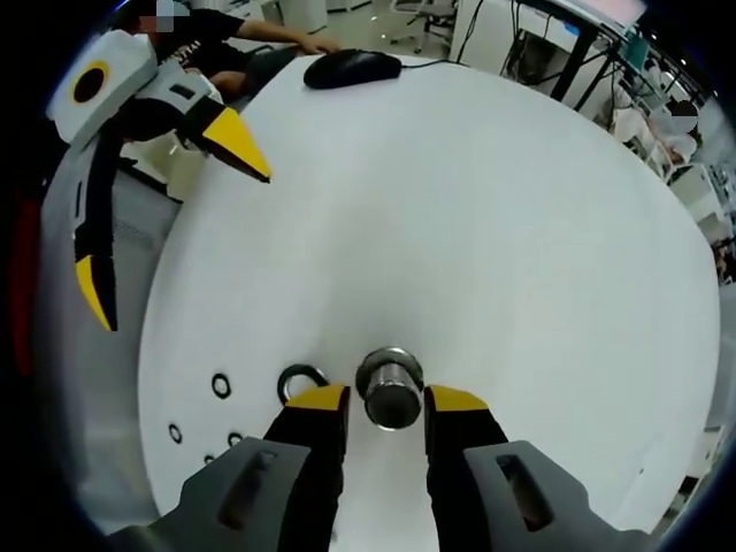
is pixel (300, 190) behind pixel (538, 367) depth-wise
(1) No (2) Yes
=> 2
Is pixel (312, 347) farther from the camera than pixel (174, 244), or is it the other way around?
(1) pixel (174, 244) (2) pixel (312, 347)
=> 1
Pixel (455, 309): more than 30 cm from the lens or not?
(1) No (2) Yes
=> 1
Tell me the distance between the camera and pixel (534, 304).
(1) 48.8 cm (2) 14.3 cm (3) 26.4 cm
=> 2
Find the distance between pixel (380, 485) and the camera.
(1) 11.8 cm (2) 7.5 cm
=> 1
Tell me the distance between pixel (300, 190) and pixel (312, 347).
(1) 11.5 cm (2) 17.3 cm
=> 1
Could you work out the distance between pixel (174, 244) and pixel (380, 485)?
(1) 15.4 cm (2) 26.0 cm
=> 2
